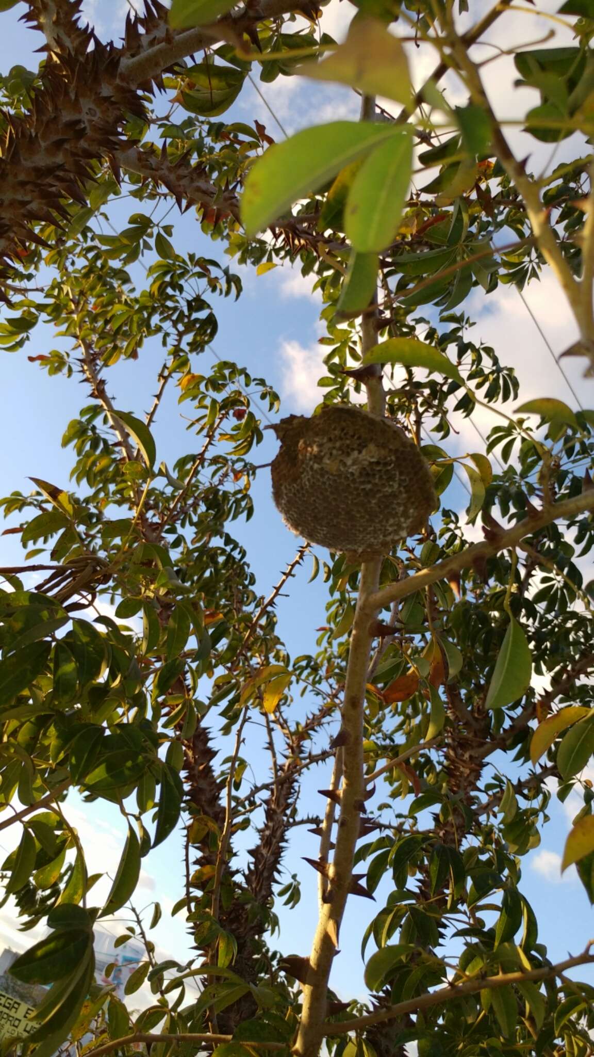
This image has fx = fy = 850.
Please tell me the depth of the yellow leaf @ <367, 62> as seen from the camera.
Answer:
494 millimeters
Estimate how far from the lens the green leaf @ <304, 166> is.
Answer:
480 millimeters
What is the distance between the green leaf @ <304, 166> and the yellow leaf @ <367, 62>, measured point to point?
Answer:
76 millimeters
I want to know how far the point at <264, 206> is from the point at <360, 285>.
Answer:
141 millimeters
